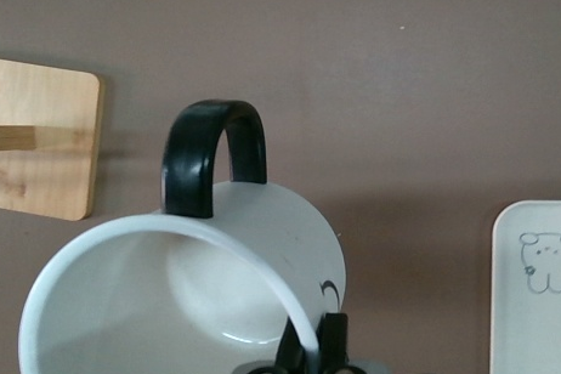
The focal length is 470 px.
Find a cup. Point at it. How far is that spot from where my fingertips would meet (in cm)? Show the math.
Where the fingertips would meet: pixel (318, 341), depth ≈ 16.4 cm
Cup: pixel (186, 290), depth ≈ 21.0 cm
Forward = object depth − fingertip depth = 21.0 − 16.4 = 4.6 cm
Right of the fingertips ≈ -6.2 cm
Down from the fingertips ≈ -0.5 cm
Total distance = √(forward² + right² + down²) = √(4.6² + (-6.2)² + (-0.5)²) = 7.7 cm
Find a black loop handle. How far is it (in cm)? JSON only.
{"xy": [202, 122], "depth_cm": 14.6}
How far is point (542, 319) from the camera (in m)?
0.48
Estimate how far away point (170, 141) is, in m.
0.14
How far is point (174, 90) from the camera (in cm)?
49.2
